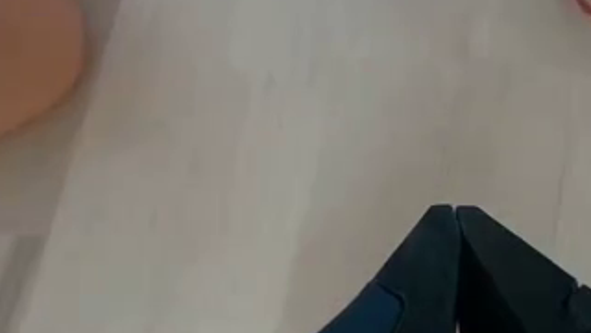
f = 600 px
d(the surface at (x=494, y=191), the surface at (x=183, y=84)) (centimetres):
12.7
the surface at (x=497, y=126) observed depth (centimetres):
22.1
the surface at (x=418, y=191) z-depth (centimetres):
22.4
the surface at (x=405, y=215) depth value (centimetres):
22.4
